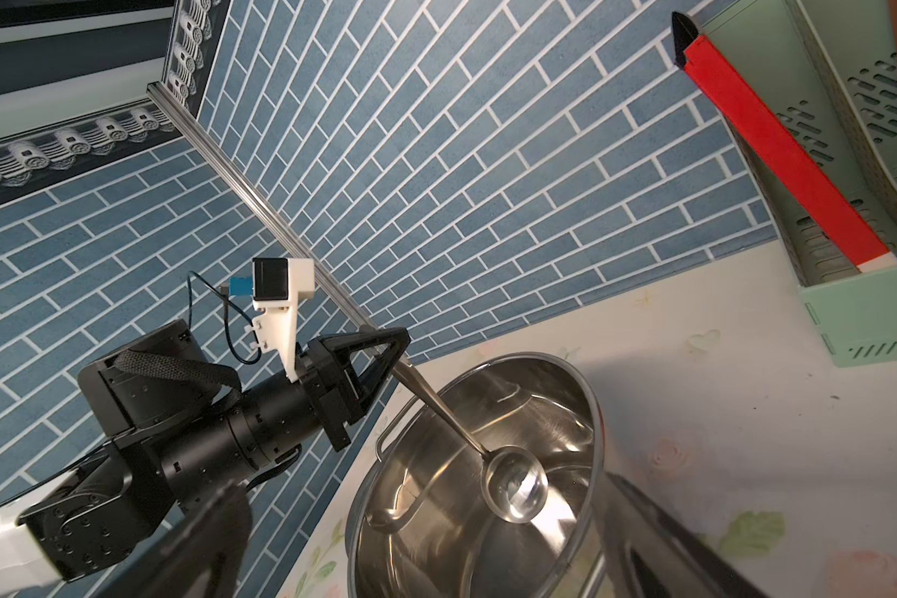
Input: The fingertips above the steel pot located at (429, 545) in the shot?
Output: yep
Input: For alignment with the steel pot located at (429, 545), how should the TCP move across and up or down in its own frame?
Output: 19mm right, 344mm down
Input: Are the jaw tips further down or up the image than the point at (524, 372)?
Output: down
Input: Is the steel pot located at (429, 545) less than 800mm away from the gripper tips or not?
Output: yep
